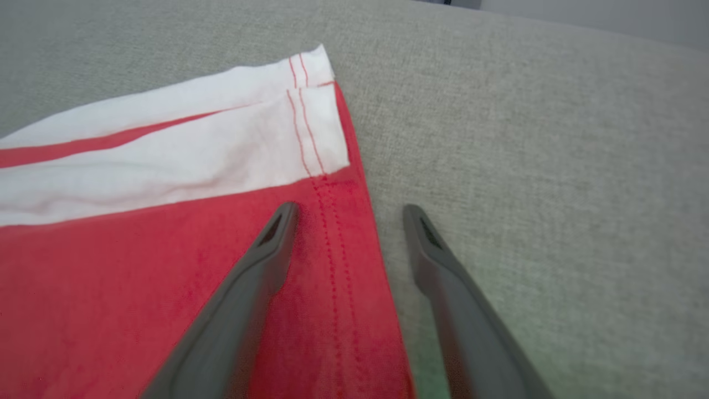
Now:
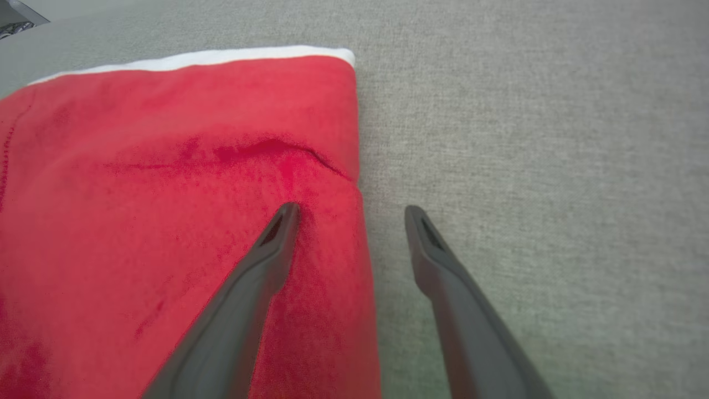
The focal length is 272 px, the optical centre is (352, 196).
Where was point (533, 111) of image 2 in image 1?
[534, 279]
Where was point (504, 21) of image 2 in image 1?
[514, 124]
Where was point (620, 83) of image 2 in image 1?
[653, 255]
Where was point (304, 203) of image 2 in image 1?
moved
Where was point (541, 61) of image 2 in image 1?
[555, 199]
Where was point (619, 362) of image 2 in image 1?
out of view
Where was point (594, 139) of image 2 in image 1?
[608, 340]
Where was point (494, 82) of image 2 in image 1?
[488, 220]
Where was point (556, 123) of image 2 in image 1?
[562, 306]
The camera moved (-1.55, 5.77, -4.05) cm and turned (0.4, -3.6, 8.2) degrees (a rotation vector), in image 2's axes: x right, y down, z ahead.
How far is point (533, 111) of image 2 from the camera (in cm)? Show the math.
Match in image 1: (534, 279)
Lens distortion: small
Without the rotation = (534, 279) rotated by (-0.4, 3.6, -8.2) degrees = (571, 256)
Disparity in y = 256 - 111 = 145 px
Pixels from centre = 256 - 196 = 60 px
Depth = (focal length * move down - pixels from centre * move ahead) / disparity = (272 * 5.77 - 60 * (-4.05)) / 145 = (1569.44 - (-243)) / 145 = 1812.44 / 145 = 12.5 cm
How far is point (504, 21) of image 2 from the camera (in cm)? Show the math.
Match in image 1: (514, 124)
Lens distortion: small
Without the rotation = (514, 124) rotated by (-0.4, 3.6, -8.2) degrees = (525, 99)
Disparity in y = 99 - 21 = 78 px
Pixels from centre = 99 - 196 = -97 px
Depth = (focal length * move down - pixels from centre * move ahead) / disparity = (272 * 5.77 - (-97) * (-4.05)) / 78 = (1569.44 - 392.85) / 78 = 1176.59 / 78 = 15.1 cm
